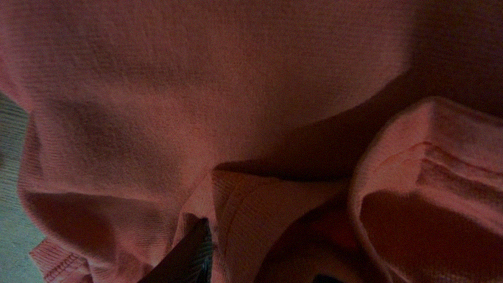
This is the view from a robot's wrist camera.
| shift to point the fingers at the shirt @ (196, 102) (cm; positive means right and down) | -1.7, -4.7 |
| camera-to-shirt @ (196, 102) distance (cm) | 8.4 |
